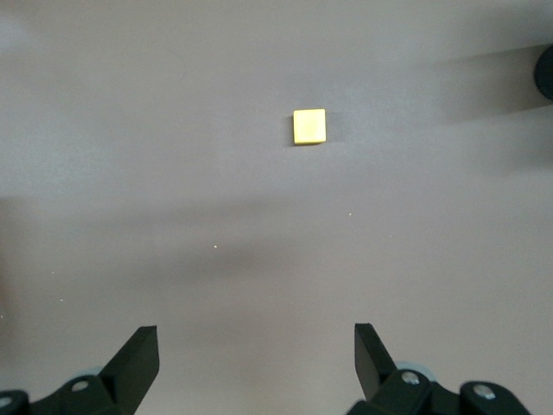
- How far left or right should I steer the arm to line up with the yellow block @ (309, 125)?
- My estimate is 6.2 centimetres right.
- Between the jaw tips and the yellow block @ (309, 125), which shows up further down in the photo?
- The jaw tips are further down in the photo.
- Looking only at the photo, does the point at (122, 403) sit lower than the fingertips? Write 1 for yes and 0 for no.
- 1.
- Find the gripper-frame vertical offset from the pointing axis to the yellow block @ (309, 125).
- It's 14.6 centimetres up.
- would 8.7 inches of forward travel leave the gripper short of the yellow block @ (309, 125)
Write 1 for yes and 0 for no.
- 1
